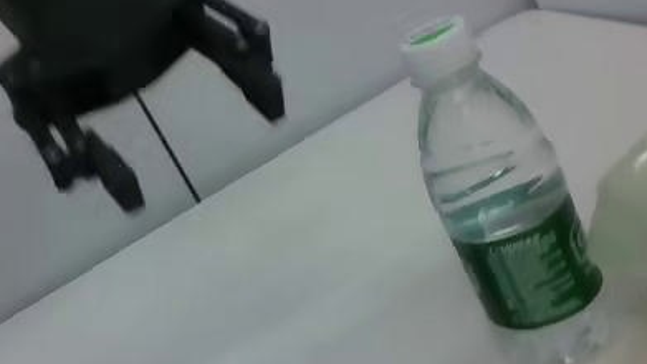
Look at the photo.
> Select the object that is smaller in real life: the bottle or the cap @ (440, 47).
cap
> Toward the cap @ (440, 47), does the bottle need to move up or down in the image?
up
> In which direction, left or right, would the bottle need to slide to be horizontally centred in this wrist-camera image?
left
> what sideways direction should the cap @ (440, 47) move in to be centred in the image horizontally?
left
